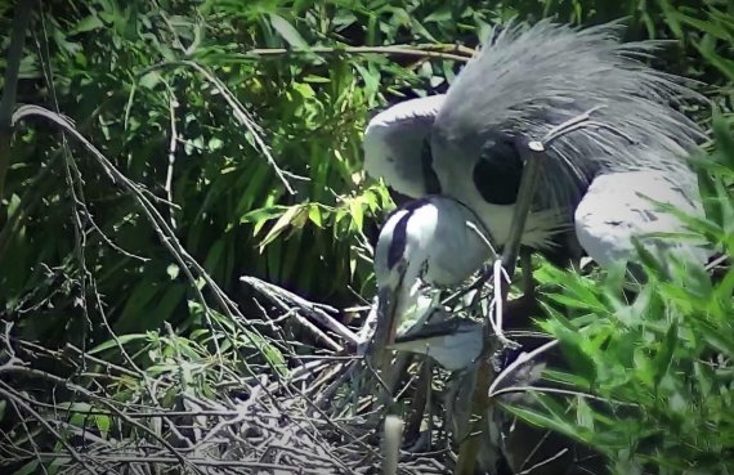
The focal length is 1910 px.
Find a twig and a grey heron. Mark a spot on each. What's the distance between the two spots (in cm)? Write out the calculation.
Twig: at (366, 50), depth ≈ 274.9 cm
Grey heron: at (533, 111), depth ≈ 242.4 cm
Offset across the image ≈ 23.9 cm
Depth offset = 274.9 - 242.4 = 32.5 cm
Total distance = sqrt(offset across the image^2 + depth offset^2) = sqrt(23.9^2 + 32.5^2) = 40.3 cm
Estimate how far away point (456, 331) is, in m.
2.229
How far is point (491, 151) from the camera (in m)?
2.476
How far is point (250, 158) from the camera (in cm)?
281.5
